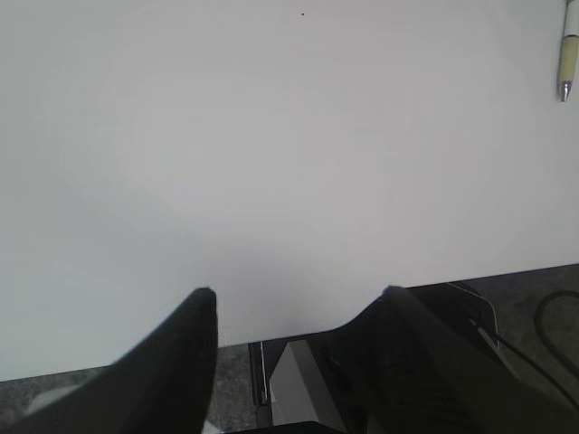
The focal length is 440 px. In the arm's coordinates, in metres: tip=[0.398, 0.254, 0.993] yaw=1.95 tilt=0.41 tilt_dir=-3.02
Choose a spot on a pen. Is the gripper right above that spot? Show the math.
Pen: pixel (570, 45)
Spot straight below the gripper: (261, 251)
Error right in the picture ≈ 0.249 m
Error up in the picture ≈ 0.168 m
Picture right, in the arm's axes = (cos(yaw), sin(yaw)) = (cos(1.95), sin(1.95)) = (-0.370, 0.929)
Picture up, in the arm's axes = (-sin(yaw), cos(yaw)) = (-0.929, -0.370)
Move = error right × picture right + error up × picture up = 0.249 × (-0.370, 0.929) + 0.168 × (-0.929, -0.370) = (-0.248, 0.169) m
Target = tip + move = (0.398, 0.254) + (-0.248, 0.169) = (0.150, 0.423) m
Length of the move = √((-0.248)² + 0.169²) = 0.300 m
Lined up (within 0.02 m)? 0.300 ≥ 0.02, so no
